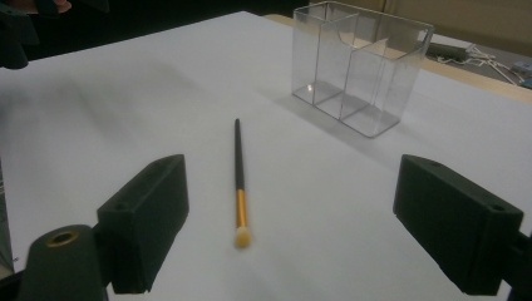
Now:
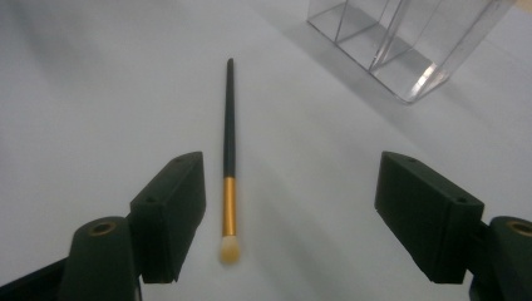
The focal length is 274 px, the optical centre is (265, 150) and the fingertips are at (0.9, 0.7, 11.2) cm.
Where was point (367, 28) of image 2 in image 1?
[335, 94]
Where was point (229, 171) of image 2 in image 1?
[240, 185]
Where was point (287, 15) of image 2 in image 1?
[277, 91]
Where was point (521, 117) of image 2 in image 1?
[461, 142]
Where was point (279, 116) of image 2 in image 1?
[276, 152]
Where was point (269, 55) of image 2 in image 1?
[265, 116]
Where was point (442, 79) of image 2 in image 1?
[393, 121]
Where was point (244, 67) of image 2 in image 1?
[247, 123]
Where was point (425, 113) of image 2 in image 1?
[386, 144]
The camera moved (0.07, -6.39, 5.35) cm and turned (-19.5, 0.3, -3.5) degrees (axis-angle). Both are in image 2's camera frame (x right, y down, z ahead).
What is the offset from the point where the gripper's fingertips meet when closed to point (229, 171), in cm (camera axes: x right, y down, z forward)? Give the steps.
Same point in image 1: (240, 185)
Lens distortion: small
With the camera's turn undone = (240, 185) rotated by (19.5, -0.3, 3.5) degrees = (239, 89)
Parallax in y = 89 - 171 = -82 px
Pixels from centre = 89 - 150 = -61 px
Depth = (focal length * move down - pixels from centre * move ahead) / parallax = (274 * (-6.39) - (-61) * 5.35) / (-82) = (-1750.86 - (-326.35)) / (-82) = -1424.51 / (-82) = 17.4 cm
Right of the camera = (x - centre x) * depth / focal length = (229 - 265) * 17.4 / 274 = -2.3 cm
Down from the camera = (y - centre y) * depth / focal length = (171 - 150) * 17.4 / 274 = 1.3 cm
Offset = (right, down, depth) - fingertips = (-2.3, 1.3, 17.4) - (0.9, 0.7, 11.2) = (-3.2, 0.6, 6.2) cm
Would closing now pinch that exact spot? no
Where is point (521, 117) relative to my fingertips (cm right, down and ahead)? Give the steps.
Same point in image 1: (461, 142)
Lens distortion: small
With the camera's turn undone = (461, 142) rotated by (19.5, -0.3, 3.5) degrees = (474, 57)
Parallax in y = 57 - 117 = -60 px
Pixels from centre = 57 - 150 = -93 px
Depth = (focal length * move down - pixels from centre * move ahead) / parallax = (274 * (-6.39) - (-93) * 5.35) / (-60) = (-1750.86 - (-497.55)) / (-60) = -1253.31 / (-60) = 20.9 cm
Right of the camera ~ 19.7 cm
Down from the camera ~ -2.5 cm
Offset = (right, down, depth) - fingertips = (19.7, -2.5, 20.9) - (0.9, 0.7, 11.2) = (18.8, -3.2, 9.7) cm
Would closing now pinch that exact spot? no
